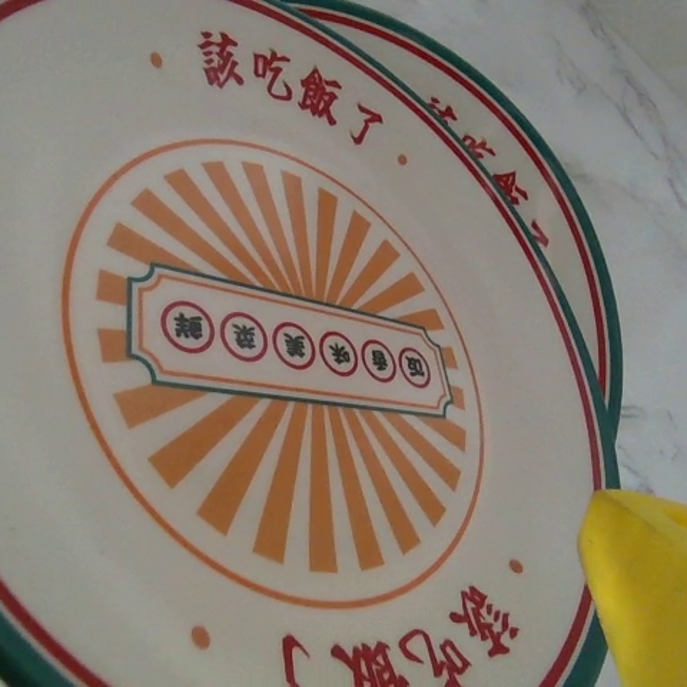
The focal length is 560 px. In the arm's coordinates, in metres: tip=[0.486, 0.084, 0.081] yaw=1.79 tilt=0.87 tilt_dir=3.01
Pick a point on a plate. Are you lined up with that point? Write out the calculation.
Plate: pixel (498, 135)
Spot straight below the gripper: (210, 509)
Gap right in the picture: about 0.095 m
Gap up in the picture: about 0.133 m
Picture right, in the arm's axes = (cos(yaw), sin(yaw)) = (cos(1.79), sin(1.79)) = (-0.217, 0.976)
Picture up, in the arm's axes = (-sin(yaw), cos(yaw)) = (-0.976, -0.217)
Move = gap right * picture right + gap up * picture up = 0.095 * (-0.217, 0.976) + 0.133 * (-0.976, -0.217) = (-0.150, 0.064) m
Target = tip + move = (0.486, 0.084) + (-0.150, 0.064) = (0.336, 0.148) m
Distance to move = sqrt((-0.150)^2 + 0.064^2) = 0.163 m
Lined up (within 0.02 m)? 0.163 >= 0.02, so no
